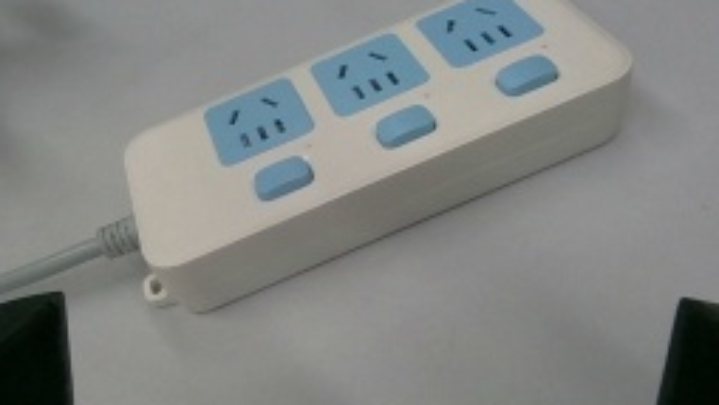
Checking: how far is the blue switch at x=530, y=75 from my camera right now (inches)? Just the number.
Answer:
7.6
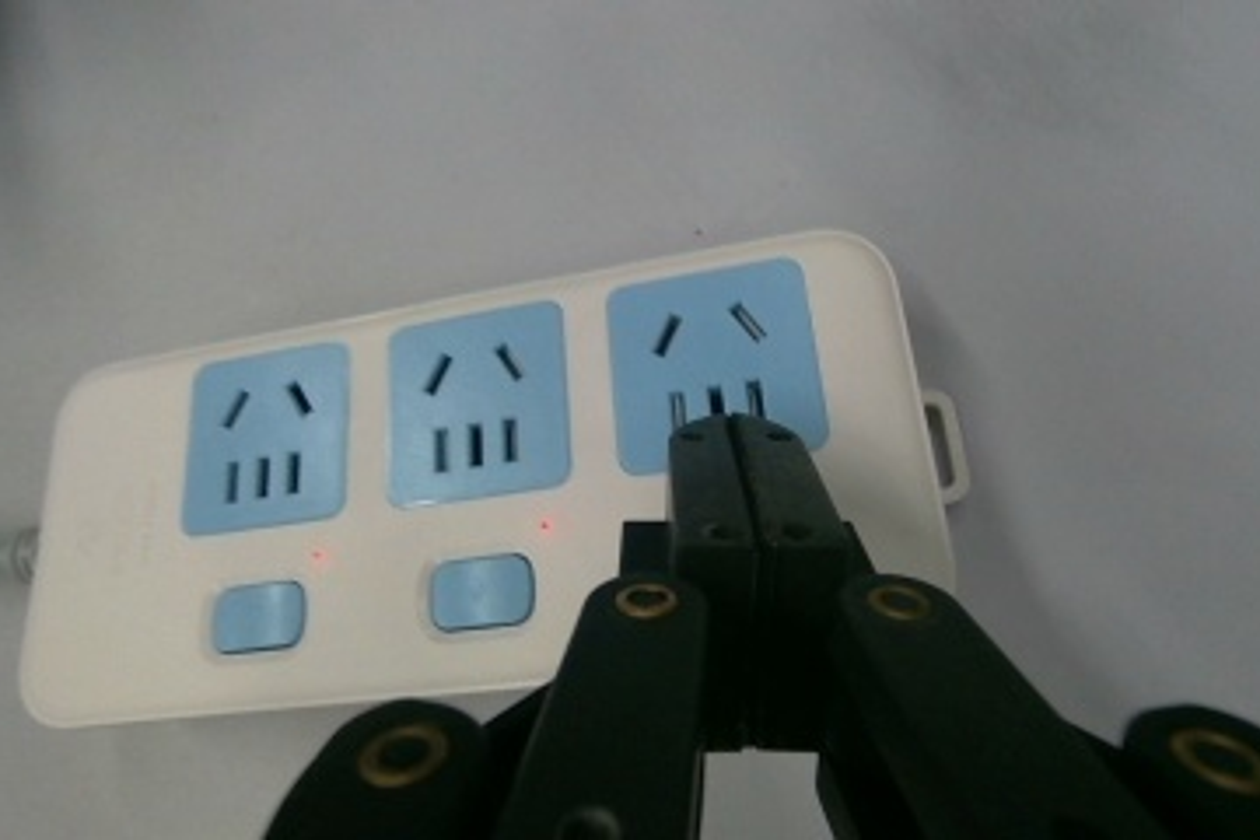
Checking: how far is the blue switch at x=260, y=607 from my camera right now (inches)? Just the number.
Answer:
5.2
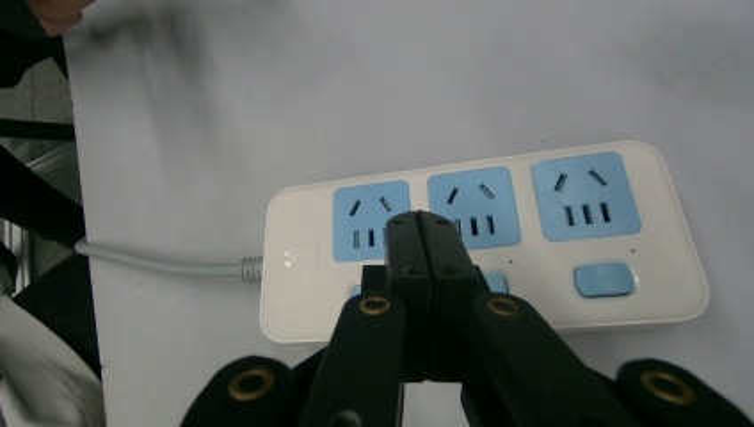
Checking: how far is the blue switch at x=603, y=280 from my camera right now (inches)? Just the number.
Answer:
5.3
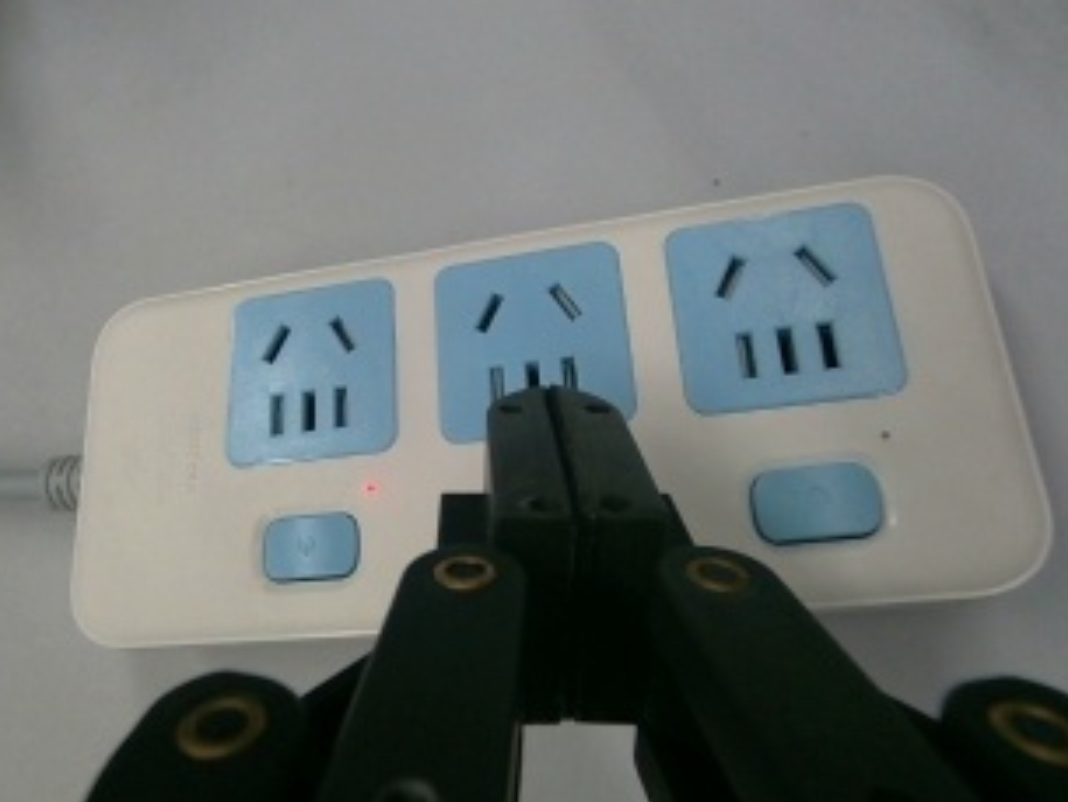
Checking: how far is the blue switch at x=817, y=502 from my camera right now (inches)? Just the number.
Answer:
4.6
